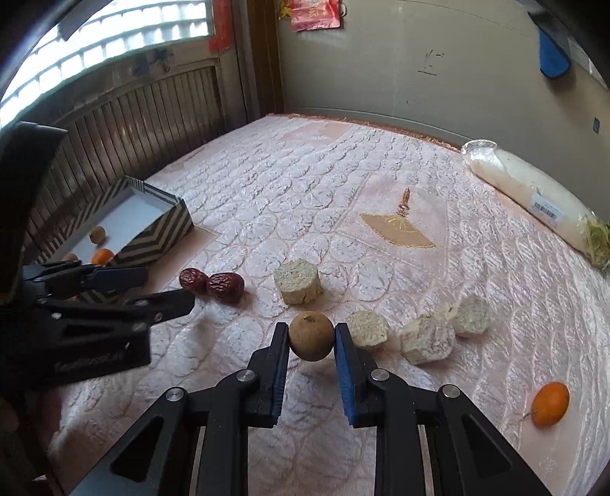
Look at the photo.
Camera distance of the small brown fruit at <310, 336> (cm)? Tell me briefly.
Close to 10.6 cm.
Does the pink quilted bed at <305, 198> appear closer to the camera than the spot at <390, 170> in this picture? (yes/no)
Yes
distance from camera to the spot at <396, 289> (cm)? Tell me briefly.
Depth: 16.2 cm.
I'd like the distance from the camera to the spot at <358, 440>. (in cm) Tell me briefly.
That's 10.0 cm.
